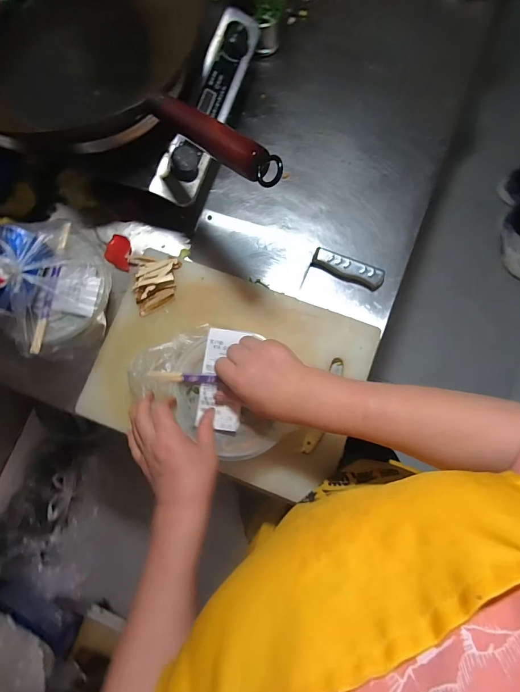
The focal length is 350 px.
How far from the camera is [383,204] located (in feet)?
1.867

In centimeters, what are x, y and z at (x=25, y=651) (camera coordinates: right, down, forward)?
(-65.8, 85.9, 96.8)

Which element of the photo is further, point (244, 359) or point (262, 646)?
point (244, 359)

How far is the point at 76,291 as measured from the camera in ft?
1.582

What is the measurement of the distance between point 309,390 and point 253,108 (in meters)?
0.534

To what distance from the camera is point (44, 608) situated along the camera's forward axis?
3.406ft

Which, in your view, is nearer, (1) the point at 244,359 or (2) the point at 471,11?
(1) the point at 244,359

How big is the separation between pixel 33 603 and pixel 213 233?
3.956 ft

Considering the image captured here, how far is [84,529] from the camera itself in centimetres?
121.8

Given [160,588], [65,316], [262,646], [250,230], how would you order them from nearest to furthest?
[262,646] < [160,588] < [65,316] < [250,230]

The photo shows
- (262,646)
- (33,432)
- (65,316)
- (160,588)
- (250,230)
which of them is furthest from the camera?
(33,432)

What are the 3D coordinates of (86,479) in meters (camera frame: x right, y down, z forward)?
(-0.616, 0.473, 1.224)

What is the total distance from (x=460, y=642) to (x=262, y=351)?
0.910 feet

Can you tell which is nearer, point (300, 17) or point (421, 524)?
point (421, 524)

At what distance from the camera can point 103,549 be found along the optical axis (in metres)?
1.228

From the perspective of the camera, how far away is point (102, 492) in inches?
48.79

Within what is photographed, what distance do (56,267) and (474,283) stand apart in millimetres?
1595

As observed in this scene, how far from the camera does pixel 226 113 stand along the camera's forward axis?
54.1 cm

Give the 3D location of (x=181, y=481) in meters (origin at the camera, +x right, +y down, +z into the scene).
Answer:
(-0.083, 0.143, 0.365)

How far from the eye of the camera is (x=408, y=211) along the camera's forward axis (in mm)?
562

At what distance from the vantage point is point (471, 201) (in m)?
1.437

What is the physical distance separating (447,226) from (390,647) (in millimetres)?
1661

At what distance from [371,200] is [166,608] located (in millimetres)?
610
